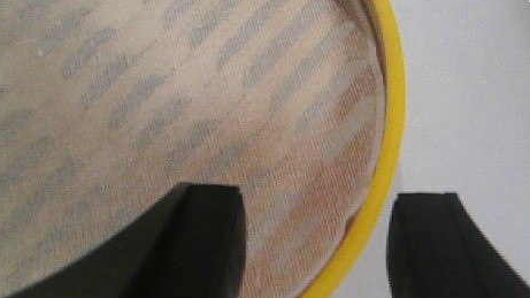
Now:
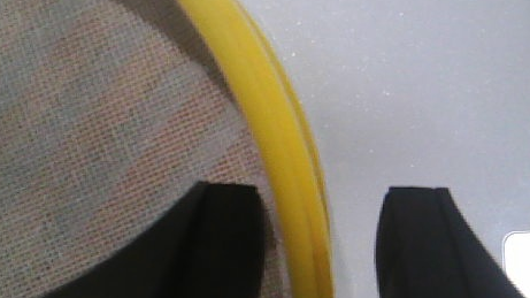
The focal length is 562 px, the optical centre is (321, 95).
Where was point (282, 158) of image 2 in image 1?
[382, 12]
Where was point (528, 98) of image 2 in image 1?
[504, 45]
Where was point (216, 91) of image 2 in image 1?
[339, 9]
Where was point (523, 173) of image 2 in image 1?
[502, 86]
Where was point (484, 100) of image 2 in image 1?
[479, 45]
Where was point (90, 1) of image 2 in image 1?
out of view
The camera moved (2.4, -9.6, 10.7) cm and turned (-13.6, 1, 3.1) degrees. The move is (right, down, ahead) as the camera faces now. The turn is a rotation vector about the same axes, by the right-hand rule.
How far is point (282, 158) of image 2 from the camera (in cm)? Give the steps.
Match in image 1: (382, 12)
Lens distortion: small
Corrected for the turn = (382, 12) rotated by (13.6, -1, -3.1) degrees = (367, -135)
Disparity in y = -135 - 158 = -293 px
Pixels from centre = -135 - 95 = -230 px
Depth = (focal length * move down - pixels from centre * move ahead) / disparity = (562 * (-9.6) - (-230) * 10.7) / (-293) = (-5395.2 - (-2461)) / (-293) = -2934.2 / (-293) = 10.0 cm
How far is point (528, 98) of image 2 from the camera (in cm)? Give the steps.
Match in image 1: (504, 45)
Lens distortion: small
Corrected for the turn = (504, 45) rotated by (13.6, -1, -3.1) degrees = (496, -105)
Disparity in y = -105 - 98 = -203 px
Pixels from centre = -105 - 95 = -200 px
Depth = (focal length * move down - pixels from centre * move ahead) / disparity = (562 * (-9.6) - (-200) * 10.7) / (-203) = (-5395.2 - (-2140)) / (-203) = -3255.2 / (-203) = 16.0 cm
